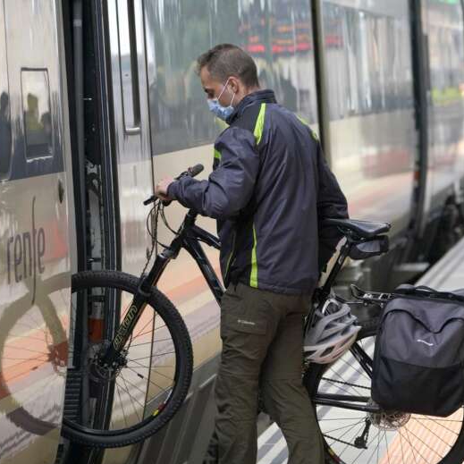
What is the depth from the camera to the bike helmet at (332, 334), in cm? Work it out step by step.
Opposite edges: (332, 296), (332, 363)
Physical span across the line of sight ≈ 24.7 cm
Span in the image = 363 - 296 = 67 px
Focal length ≈ 2950 px
Distance = focal length × physical span / span in the image = 2950 × 24.7 / 67 = 1087.5 cm
